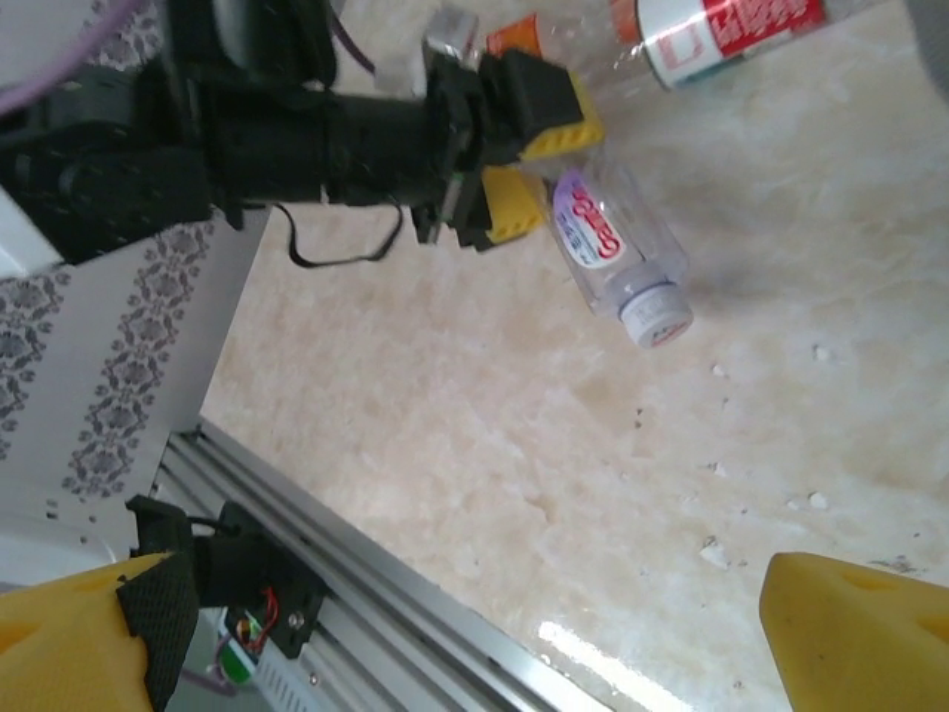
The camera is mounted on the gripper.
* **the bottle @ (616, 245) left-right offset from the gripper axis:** 7.1 cm right
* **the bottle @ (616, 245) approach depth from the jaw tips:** 21.7 cm
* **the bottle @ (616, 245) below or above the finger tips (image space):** above
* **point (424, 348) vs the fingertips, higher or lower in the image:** higher
